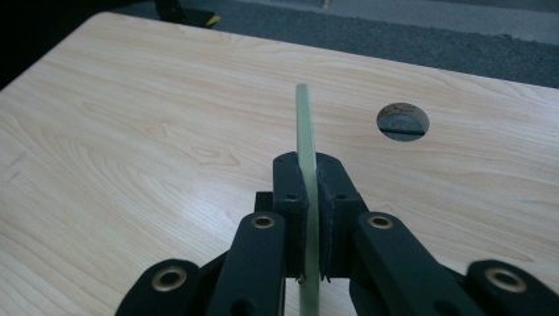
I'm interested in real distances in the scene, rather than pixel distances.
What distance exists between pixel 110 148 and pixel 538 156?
42.9 cm

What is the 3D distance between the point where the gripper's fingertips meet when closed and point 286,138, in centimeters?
18.7

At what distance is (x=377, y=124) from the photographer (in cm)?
29.8

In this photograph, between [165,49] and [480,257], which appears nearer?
[480,257]

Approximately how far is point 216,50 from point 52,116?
0.776ft

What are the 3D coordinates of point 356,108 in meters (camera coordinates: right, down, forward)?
(0.082, -0.052, 0.303)

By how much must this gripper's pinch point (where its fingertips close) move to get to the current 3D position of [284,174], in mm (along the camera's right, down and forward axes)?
(-7, -1, -20)

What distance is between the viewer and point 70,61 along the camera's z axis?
44.3 cm

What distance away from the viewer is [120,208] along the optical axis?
0.935 feet

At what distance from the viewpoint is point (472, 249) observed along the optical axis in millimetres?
212

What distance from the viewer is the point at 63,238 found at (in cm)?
27.7

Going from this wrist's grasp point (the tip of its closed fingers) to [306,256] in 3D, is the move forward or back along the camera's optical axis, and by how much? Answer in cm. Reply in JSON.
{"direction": "back", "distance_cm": 2.9}

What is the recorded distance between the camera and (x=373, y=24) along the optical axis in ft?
4.165

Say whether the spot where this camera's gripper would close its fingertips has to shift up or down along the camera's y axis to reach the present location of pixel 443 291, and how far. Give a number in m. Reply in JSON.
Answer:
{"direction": "down", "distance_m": 0.017}

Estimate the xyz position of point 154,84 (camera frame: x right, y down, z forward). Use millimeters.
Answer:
(-164, -97, 378)

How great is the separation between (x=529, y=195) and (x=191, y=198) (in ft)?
0.953

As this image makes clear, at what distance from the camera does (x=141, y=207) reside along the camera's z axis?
0.282 metres

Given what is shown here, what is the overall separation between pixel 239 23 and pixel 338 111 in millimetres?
1331

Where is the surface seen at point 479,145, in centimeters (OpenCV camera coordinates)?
(18.2, -1.1, 25.9)

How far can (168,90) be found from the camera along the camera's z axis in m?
0.369

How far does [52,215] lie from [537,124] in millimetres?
481

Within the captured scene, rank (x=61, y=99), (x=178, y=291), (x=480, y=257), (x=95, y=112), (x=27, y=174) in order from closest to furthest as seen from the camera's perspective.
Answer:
(x=178, y=291) → (x=480, y=257) → (x=27, y=174) → (x=95, y=112) → (x=61, y=99)

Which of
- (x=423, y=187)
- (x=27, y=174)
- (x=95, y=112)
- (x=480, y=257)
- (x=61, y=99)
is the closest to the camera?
(x=480, y=257)

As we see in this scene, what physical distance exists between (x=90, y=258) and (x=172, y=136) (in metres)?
0.143

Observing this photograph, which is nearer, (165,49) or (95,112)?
(95,112)

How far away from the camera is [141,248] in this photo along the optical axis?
25.9cm

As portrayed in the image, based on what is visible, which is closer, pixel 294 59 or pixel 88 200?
pixel 88 200
